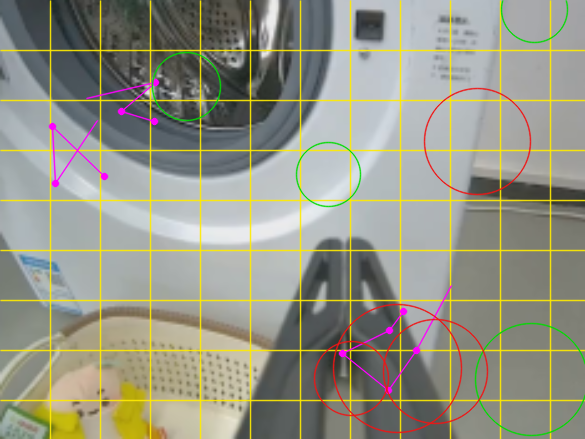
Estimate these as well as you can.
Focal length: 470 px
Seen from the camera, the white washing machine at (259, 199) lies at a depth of 499 mm.
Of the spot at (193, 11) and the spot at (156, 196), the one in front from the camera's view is the spot at (156, 196).
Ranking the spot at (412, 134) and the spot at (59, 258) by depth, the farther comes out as the spot at (59, 258).
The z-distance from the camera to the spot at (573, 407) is 584 mm.
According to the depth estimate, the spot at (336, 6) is 360 mm from the camera.
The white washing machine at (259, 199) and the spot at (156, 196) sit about 134 mm from each other.
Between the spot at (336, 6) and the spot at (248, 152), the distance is 167 mm.
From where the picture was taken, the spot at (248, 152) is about 470 mm away.
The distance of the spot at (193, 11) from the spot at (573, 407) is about 793 mm.
